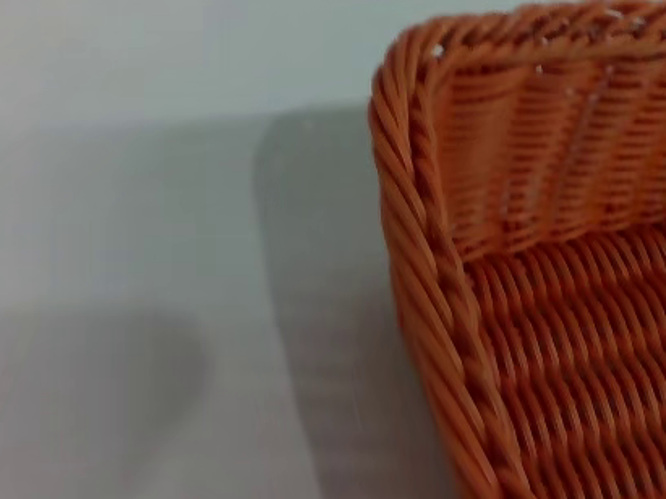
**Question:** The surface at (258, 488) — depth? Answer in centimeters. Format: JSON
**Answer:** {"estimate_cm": 32.1}

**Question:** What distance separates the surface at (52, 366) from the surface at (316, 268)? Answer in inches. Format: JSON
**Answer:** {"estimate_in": 3.8}

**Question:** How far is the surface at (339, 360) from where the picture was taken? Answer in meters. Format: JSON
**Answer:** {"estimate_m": 0.347}

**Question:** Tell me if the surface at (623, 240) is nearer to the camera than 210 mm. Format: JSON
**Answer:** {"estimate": false}

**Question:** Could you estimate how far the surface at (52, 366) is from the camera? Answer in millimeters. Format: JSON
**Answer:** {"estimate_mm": 321}

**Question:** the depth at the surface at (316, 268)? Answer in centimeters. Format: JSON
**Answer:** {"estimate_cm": 36.0}

